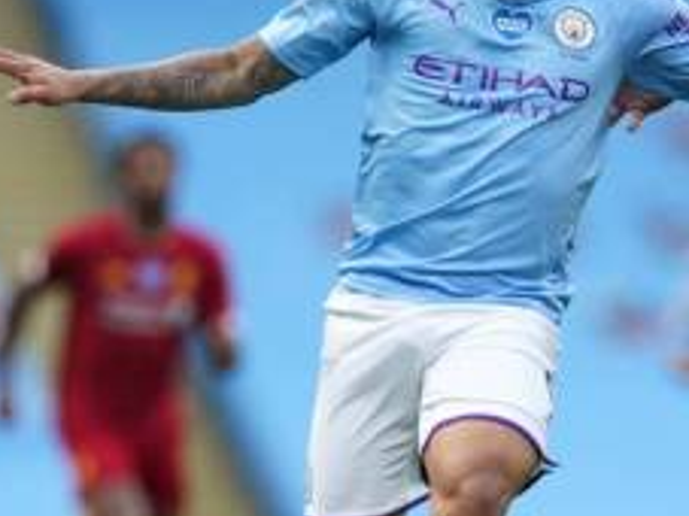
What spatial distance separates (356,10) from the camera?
18.9 metres

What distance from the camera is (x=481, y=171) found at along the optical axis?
18717mm

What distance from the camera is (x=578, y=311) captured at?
2317 inches

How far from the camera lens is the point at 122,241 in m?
34.7

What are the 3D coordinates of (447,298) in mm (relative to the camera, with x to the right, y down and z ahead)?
(261, 104, 18717)

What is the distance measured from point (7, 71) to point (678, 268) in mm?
40907

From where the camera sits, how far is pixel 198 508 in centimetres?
5687

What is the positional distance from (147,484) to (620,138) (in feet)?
90.6

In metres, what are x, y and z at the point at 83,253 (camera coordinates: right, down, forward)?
(-1.22, -0.02, 34.69)

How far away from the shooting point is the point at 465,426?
1811cm

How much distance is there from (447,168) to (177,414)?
16.9m

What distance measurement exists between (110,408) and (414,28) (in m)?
16.2

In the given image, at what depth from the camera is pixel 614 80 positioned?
1918 centimetres

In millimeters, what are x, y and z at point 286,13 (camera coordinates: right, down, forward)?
(-147, -625, 18963)

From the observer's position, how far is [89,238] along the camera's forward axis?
34.6 m

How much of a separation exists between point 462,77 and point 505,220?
38cm

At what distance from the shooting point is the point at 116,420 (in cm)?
3493

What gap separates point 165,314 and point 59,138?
27647 mm
